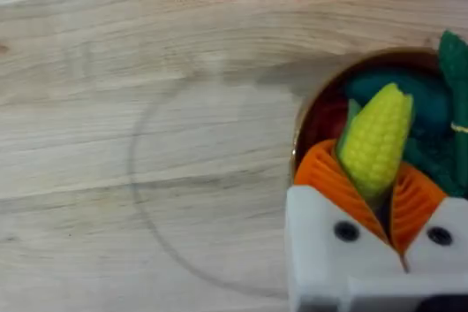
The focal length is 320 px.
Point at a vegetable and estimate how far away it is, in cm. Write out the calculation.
Position in the image: (377, 136)
Edge pixels: (343, 131), (402, 152)
Apparent span = sqrt((402 - 343)^2 + (152 - 131)^2) = 63 px
Actual span ≈ 3.3 cm
Distance = focal length * actual span / apparent span = 320 * 3.3 / 63 = 16.8 cm
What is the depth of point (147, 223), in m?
0.320
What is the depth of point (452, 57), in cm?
18.9
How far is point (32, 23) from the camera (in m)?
0.330
